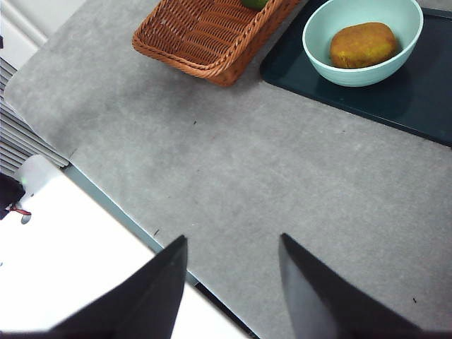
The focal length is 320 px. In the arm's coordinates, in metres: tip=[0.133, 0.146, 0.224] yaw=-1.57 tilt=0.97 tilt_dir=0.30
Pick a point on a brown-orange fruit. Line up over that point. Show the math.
Brown-orange fruit: pixel (364, 44)
Where the gripper would land: (320, 310)
Gap right in the image ≈ 0.086 m
Gap up in the image ≈ 0.252 m
Image right, in the arm's axes = (cos(yaw), sin(yaw)) = (cos(-1.57), sin(-1.57)) = (0.001, -1.000)
Image up, in the arm's axes = (-sin(yaw), cos(yaw)) = (1.000, 0.001)
Move = gap right × image right + gap up × image up = 0.086 × (0.001, -1.000) + 0.252 × (1.000, 0.001) = (0.252, -0.086) m
New position = tip + move = (0.133, 0.146) + (0.252, -0.086) = (0.385, 0.060) m
Distance to move = √(0.252² + (-0.086)²) = 0.266 m
Lined up before the move (within 0.02 m)? 0.266 ≥ 0.02, so no
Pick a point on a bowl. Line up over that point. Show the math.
Bowl: pixel (324, 42)
Where the gripper would land: (320, 310)
Gap right in the image ≈ 0.048 m
Gap up in the image ≈ 0.292 m
Image right, in the arm's axes = (cos(yaw), sin(yaw)) = (cos(-1.57), sin(-1.57)) = (0.001, -1.000)
Image up, in the arm's axes = (-sin(yaw), cos(yaw)) = (1.000, 0.001)
Move = gap right × image right + gap up × image up = 0.048 × (0.001, -1.000) + 0.292 × (1.000, 0.001) = (0.292, -0.048) m
New position = tip + move = (0.133, 0.146) + (0.292, -0.048) = (0.425, 0.098) m
Distance to move = √(0.292² + (-0.048)²) = 0.296 m
Lined up before the move (within 0.02 m)? 0.296 ≥ 0.02, so no
